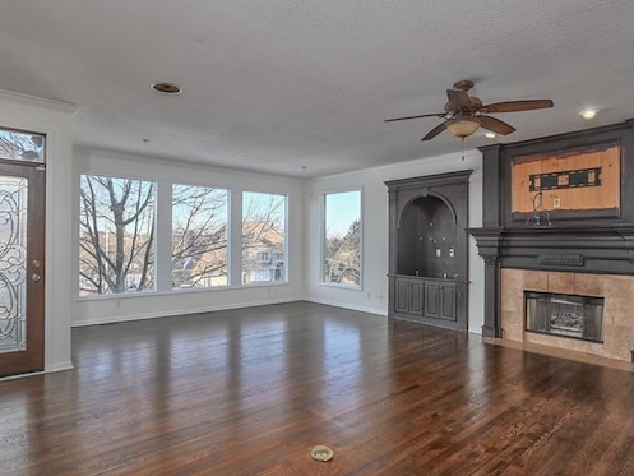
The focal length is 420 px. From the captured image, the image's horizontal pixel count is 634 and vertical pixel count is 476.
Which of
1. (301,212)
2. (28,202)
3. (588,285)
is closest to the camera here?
(28,202)

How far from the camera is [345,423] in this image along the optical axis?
3.13 meters

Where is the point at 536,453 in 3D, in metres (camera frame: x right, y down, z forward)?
(1.40, 1.38, 2.70)

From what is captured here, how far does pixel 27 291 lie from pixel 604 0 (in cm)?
516

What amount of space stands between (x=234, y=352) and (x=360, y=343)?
1640 mm

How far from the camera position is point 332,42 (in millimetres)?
2913

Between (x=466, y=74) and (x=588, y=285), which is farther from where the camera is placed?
(x=588, y=285)

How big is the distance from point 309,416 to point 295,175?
20.2ft

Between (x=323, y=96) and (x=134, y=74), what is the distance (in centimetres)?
166

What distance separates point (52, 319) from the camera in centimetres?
425

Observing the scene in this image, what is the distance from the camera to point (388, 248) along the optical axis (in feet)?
25.1

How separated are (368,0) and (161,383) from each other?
3.60 metres

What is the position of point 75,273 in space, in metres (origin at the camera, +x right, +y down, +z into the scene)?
(-3.80, 0.56, 6.66)

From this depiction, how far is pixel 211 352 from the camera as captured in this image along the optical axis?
5048 millimetres

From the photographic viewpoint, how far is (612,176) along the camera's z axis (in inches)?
195

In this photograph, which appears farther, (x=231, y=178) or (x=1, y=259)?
(x=231, y=178)

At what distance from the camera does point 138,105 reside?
4300 millimetres

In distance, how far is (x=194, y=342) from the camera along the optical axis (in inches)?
218

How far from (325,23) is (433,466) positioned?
2813 mm

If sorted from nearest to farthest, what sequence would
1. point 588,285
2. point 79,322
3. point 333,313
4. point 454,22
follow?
point 454,22 → point 588,285 → point 79,322 → point 333,313

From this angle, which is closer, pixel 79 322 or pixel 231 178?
pixel 79 322

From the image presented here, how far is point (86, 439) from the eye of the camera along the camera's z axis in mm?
2832

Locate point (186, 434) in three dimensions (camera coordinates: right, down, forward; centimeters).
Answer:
(-90, 136, 293)
